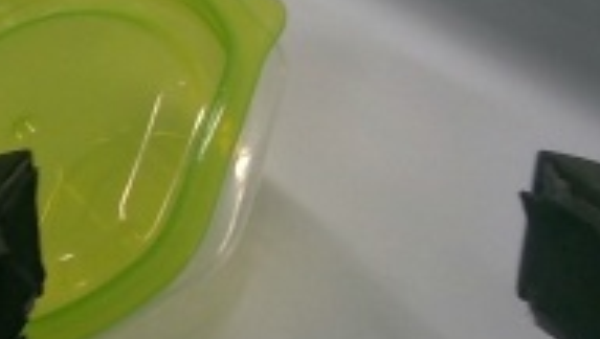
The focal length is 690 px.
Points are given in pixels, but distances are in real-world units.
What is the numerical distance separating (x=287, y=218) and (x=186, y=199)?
64 mm

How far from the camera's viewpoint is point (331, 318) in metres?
0.169

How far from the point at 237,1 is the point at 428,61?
0.244 feet

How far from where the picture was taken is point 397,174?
184mm

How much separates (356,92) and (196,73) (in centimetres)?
6.6

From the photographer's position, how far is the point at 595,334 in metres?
0.087

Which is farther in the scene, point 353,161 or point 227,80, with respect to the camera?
point 353,161

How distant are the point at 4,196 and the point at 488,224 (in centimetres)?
12.2

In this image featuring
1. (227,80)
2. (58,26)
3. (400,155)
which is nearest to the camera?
(227,80)

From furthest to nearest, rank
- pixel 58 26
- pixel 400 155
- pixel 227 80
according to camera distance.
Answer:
1. pixel 400 155
2. pixel 58 26
3. pixel 227 80

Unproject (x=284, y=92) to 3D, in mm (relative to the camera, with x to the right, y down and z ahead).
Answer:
(-5, -23, 206)

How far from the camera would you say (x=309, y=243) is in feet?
0.592

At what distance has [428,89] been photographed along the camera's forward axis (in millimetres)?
195

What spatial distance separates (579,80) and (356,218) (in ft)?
0.223

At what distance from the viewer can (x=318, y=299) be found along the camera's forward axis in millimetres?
172

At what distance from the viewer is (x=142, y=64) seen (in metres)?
0.152

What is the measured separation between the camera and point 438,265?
0.170m

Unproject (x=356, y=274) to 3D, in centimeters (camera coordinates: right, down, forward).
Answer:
(1.3, 2.6, 17.4)

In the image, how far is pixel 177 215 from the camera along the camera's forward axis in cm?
12.3

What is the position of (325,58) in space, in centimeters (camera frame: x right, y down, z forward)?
(0.7, -3.4, 20.8)

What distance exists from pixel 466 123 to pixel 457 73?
1.7 centimetres

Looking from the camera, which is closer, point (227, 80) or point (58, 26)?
point (227, 80)
